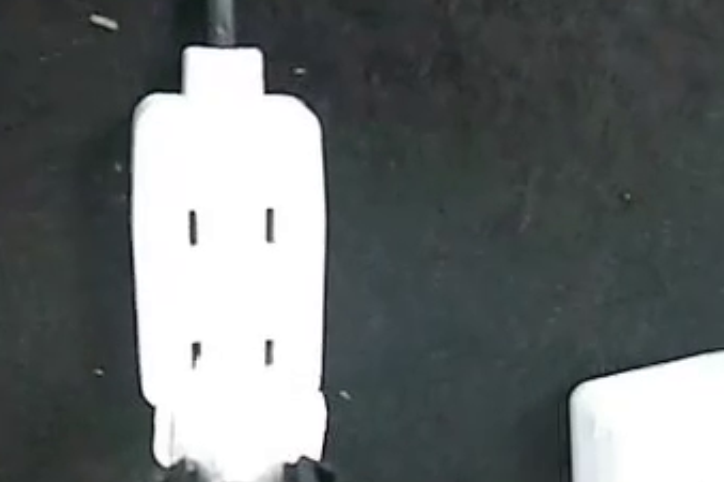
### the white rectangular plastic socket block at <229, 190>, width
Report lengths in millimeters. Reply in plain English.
The white rectangular plastic socket block at <229, 190> measures 29 millimeters across.

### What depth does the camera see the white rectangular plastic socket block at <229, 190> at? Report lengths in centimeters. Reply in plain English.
The distance from the camera to the white rectangular plastic socket block at <229, 190> is 14.9 centimeters.

